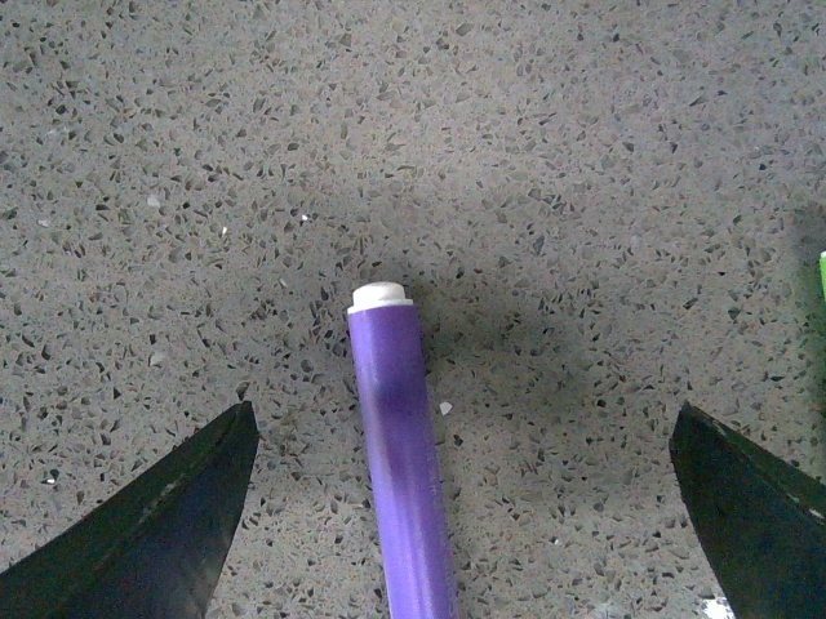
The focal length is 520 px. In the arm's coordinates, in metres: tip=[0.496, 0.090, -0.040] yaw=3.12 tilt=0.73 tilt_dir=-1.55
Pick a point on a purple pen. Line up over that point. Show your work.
Purple pen: pixel (399, 479)
Spot straight below the gripper: (451, 425)
Gap right in the image ≈ -0.013 m
Gap up in the image ≈ -0.011 m
Image right, in the arm's axes = (cos(yaw), sin(yaw)) = (cos(3.12), sin(3.12)) = (-1.000, 0.022)
Image up, in the arm's axes = (-sin(yaw), cos(yaw)) = (-0.022, -1.000)
Move = gap right * image right + gap up * image up = -0.013 * (-1.000, 0.022) + (-0.011) * (-0.022, -1.000) = (0.013, 0.011) m
Target = tip + move = (0.496, 0.090) + (0.013, 0.011) = (0.509, 0.101) m
Distance to move = sqrt(0.013^2 + 0.011^2) = 0.017 m
Lined up before moving (within 0.02 m)? 0.017 < 0.02, so yes
